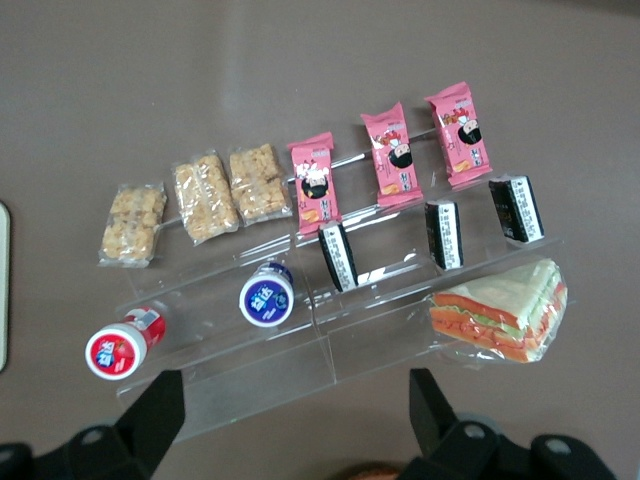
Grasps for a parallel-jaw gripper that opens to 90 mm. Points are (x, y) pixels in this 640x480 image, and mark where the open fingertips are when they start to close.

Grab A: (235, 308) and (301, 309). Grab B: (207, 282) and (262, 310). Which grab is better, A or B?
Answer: A

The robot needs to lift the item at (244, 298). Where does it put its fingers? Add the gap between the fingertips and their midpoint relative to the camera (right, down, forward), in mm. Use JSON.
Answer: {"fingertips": [[236, 281], [301, 306]], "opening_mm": 75, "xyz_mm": [-60, 58, 421]}

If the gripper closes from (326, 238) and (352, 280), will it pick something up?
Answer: No

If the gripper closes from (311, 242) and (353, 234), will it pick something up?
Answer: Yes

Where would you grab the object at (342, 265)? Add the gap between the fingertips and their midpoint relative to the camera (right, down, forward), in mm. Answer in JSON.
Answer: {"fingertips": [[316, 260], [358, 246]], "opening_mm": 51, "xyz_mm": [15, 15, 446]}

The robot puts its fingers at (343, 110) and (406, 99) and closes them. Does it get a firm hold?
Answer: No

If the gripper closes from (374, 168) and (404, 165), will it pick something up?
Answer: No

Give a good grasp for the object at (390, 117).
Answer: [[359, 168], [416, 151]]

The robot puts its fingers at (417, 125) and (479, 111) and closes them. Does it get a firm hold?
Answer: Yes

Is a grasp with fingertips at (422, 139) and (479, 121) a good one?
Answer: Yes

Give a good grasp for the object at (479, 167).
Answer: [[424, 148], [482, 130]]

